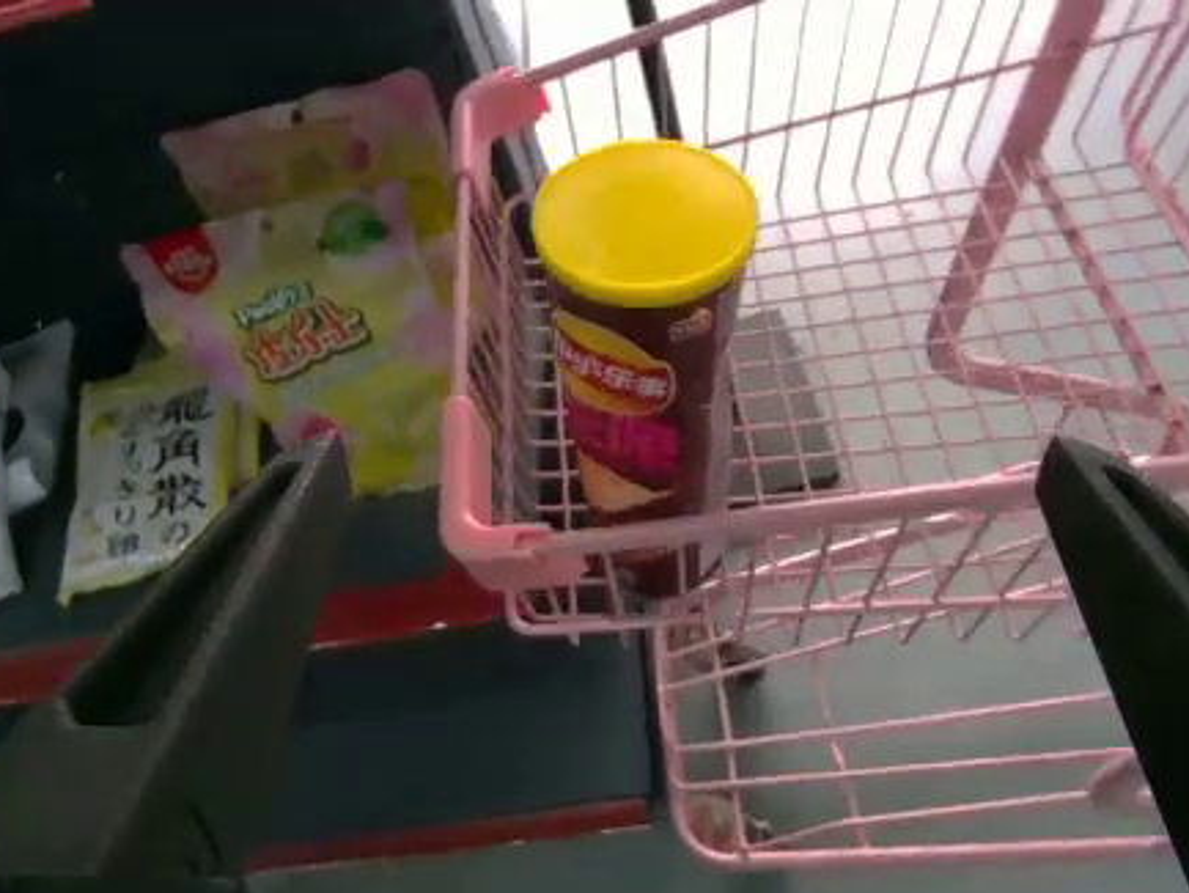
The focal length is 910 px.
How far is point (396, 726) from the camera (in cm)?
94.9
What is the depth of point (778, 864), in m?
0.824
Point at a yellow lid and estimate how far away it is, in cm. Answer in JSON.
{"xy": [643, 210], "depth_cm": 27.1}
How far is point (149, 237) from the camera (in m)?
0.695
